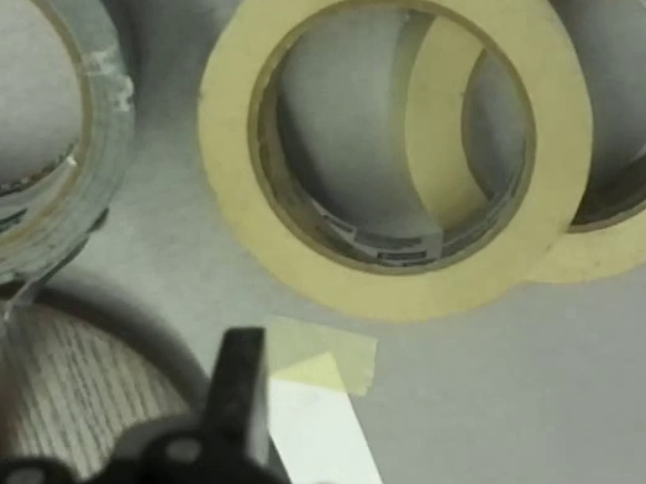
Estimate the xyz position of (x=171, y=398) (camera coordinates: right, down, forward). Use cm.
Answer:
(-5.3, 5.4, 31.5)

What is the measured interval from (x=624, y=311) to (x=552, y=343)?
3.0 cm

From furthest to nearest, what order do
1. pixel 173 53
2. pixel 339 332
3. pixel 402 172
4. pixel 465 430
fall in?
pixel 465 430 > pixel 339 332 > pixel 402 172 > pixel 173 53

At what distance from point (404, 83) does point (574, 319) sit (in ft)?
0.401

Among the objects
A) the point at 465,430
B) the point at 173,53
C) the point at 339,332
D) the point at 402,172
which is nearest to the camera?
the point at 173,53

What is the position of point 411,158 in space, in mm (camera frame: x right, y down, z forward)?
(28, -26, 282)

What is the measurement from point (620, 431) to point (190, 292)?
18.3cm

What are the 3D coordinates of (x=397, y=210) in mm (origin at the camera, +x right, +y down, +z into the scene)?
(25, -11, 311)

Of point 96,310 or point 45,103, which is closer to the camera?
point 45,103

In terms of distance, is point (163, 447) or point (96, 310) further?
point (96, 310)

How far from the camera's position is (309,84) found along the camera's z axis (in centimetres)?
29.1

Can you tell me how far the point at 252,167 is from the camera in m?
0.265

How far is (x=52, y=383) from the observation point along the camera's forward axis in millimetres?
307

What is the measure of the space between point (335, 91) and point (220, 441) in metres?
0.191

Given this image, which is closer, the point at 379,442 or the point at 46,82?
the point at 46,82

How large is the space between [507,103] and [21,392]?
0.625 ft

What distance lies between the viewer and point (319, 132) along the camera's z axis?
298 mm

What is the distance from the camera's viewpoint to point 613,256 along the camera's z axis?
11.96 inches

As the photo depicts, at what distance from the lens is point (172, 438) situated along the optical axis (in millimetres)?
117

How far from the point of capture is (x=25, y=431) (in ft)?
1.026

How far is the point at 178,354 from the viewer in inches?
12.70

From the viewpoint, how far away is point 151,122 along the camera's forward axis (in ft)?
0.948

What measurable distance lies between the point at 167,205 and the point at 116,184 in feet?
0.186
